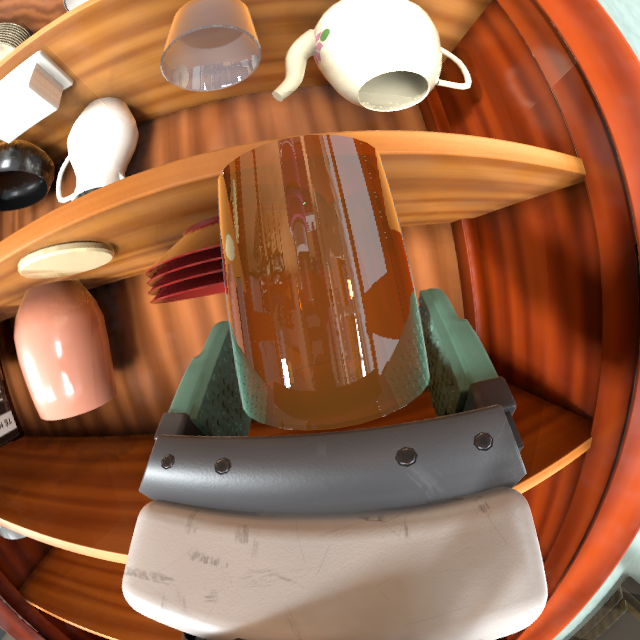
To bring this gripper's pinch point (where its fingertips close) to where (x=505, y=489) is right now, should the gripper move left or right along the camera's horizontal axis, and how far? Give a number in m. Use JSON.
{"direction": "right", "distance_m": 0.034}

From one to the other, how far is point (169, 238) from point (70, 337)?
162 millimetres

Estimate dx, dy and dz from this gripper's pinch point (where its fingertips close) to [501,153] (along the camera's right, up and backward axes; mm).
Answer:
(114, 117, -13)

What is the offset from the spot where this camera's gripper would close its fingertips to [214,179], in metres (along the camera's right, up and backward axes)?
(-0.060, 0.082, -0.004)

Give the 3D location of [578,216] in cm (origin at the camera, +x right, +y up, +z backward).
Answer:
(25.5, 10.2, -19.5)

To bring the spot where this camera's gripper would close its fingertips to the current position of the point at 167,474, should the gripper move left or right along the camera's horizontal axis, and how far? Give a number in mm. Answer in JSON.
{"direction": "left", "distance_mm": 45}

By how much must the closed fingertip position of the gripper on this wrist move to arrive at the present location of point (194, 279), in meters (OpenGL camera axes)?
(-0.088, 0.035, -0.049)

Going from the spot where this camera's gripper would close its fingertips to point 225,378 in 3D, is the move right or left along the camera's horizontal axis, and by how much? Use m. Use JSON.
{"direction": "left", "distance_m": 0.042}

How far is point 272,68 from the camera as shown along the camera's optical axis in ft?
0.986

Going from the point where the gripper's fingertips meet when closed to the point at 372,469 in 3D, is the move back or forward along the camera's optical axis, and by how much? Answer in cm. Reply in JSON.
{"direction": "back", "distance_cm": 7.5}

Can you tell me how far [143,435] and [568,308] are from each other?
0.607 metres

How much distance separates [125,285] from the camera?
0.366m

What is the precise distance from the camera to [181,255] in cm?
17.0

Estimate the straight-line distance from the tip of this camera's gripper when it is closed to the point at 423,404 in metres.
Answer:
0.295

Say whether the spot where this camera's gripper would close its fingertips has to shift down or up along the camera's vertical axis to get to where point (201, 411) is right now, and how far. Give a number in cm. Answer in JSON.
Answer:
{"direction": "down", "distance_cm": 2.2}

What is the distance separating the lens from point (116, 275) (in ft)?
1.053

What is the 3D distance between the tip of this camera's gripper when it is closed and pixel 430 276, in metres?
0.332

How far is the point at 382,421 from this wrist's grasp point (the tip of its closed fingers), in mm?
259

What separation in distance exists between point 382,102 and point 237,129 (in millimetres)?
216

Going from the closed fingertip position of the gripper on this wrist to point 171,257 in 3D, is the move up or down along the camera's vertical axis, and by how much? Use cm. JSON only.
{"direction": "up", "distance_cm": 4.9}
